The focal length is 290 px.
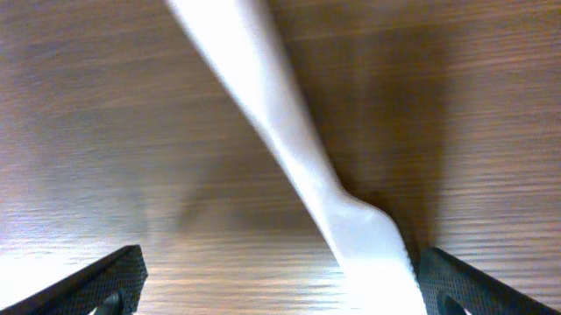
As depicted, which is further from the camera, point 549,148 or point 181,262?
point 181,262

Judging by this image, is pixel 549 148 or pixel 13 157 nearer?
pixel 549 148

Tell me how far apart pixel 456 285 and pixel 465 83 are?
0.059 metres

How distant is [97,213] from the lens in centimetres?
10.9

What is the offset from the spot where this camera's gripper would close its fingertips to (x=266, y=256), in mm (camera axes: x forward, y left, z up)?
(9, 4, -2)

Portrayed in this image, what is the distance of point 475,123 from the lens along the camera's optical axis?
0.088 m

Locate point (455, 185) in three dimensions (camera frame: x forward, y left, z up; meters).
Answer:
(0.092, -0.058, -0.009)

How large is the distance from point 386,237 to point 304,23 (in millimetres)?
74

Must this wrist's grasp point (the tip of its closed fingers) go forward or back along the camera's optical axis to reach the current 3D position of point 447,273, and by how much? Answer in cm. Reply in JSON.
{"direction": "back", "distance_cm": 1.7}

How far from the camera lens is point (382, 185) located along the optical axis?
3.72 inches

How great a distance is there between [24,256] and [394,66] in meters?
0.160

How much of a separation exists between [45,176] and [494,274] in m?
0.167

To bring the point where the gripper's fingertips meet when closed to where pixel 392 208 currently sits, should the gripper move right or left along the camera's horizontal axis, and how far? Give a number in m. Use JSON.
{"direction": "right", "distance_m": 0.039}

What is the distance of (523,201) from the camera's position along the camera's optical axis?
0.090 meters

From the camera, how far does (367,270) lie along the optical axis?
9.8 cm

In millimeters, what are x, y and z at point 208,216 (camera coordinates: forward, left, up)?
(104, 25, -22)

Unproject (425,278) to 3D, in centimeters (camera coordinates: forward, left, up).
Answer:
(9.0, -4.7, -3.9)

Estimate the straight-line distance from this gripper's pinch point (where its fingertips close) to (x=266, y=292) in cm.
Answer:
2.0

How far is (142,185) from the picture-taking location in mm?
105

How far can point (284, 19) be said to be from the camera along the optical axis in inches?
3.53

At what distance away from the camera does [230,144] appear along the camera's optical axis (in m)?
0.098

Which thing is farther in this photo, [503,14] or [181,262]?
[181,262]

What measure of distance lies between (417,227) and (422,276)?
0.052 ft

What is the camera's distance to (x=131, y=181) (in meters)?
0.105

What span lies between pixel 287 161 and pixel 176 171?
0.041 m
